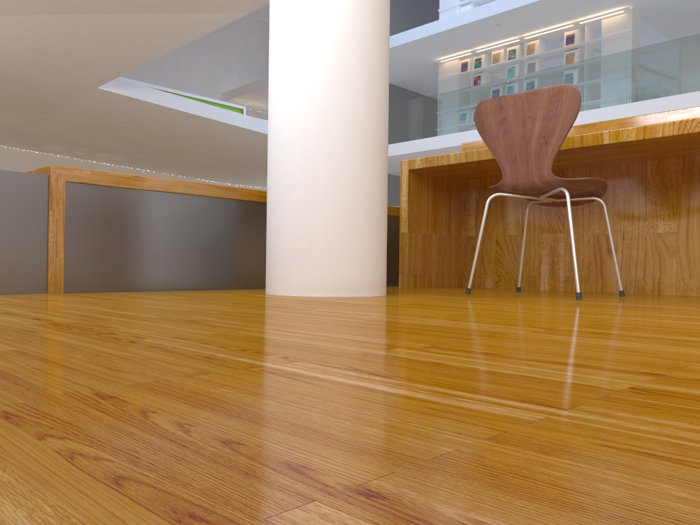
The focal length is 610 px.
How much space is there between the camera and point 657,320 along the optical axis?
1212mm

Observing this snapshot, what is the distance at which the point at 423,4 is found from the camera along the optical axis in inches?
561

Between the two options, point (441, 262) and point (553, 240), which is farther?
point (441, 262)

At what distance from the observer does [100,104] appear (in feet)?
30.1

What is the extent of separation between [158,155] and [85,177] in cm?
1093

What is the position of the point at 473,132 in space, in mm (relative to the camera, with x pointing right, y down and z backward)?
(2022, -2134, -9933)

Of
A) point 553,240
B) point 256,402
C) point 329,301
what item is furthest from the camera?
point 553,240

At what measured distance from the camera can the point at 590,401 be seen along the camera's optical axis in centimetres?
46

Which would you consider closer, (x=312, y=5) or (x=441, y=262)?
(x=312, y=5)

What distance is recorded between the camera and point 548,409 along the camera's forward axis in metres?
0.43

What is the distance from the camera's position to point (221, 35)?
1516 cm

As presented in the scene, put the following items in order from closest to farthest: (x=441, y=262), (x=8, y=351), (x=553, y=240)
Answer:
(x=8, y=351) < (x=553, y=240) < (x=441, y=262)

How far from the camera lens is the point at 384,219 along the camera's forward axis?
209cm

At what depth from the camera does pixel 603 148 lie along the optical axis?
2.27 m

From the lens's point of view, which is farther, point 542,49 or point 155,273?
point 542,49

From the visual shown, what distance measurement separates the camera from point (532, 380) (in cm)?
54

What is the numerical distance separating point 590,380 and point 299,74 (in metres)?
1.64

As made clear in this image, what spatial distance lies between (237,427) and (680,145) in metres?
2.27

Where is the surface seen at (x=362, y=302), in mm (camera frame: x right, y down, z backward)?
(35, 110, -1672)

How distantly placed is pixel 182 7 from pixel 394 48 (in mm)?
5868

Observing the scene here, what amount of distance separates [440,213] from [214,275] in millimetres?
1203

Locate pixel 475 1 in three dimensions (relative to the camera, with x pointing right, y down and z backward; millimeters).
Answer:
(2367, -4934, -11438)

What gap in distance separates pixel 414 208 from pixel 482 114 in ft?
2.53
